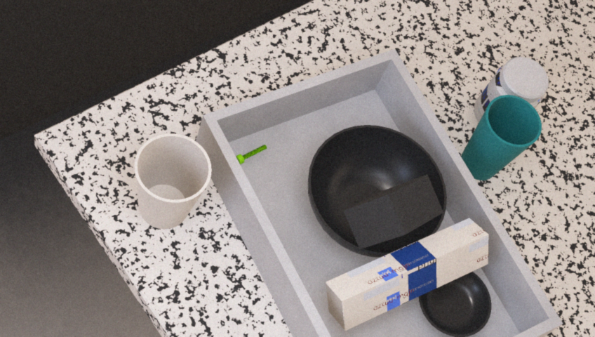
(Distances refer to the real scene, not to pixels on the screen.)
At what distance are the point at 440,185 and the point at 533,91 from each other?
0.168 m

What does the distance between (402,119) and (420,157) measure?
7.3 cm

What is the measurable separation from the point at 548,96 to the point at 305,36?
1.096 ft

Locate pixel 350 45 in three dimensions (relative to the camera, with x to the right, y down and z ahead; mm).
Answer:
(69, -159, 1323)

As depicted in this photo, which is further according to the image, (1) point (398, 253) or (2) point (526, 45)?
(2) point (526, 45)

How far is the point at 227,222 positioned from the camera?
1.173 metres

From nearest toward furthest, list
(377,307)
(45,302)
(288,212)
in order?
1. (377,307)
2. (288,212)
3. (45,302)

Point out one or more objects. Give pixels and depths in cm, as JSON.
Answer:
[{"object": "cup", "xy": [509, 127], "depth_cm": 124.4}]

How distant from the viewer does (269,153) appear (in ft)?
4.010

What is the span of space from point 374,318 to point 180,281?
0.223 metres

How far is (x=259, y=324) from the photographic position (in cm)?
112.7

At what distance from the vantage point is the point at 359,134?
1.206 metres

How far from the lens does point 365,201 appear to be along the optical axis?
3.690 feet

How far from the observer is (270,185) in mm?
1203

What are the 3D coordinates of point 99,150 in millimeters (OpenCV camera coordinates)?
(-228, -21, 1179)

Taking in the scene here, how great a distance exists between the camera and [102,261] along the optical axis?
6.135 feet

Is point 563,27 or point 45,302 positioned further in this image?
point 45,302

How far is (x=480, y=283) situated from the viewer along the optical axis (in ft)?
3.885
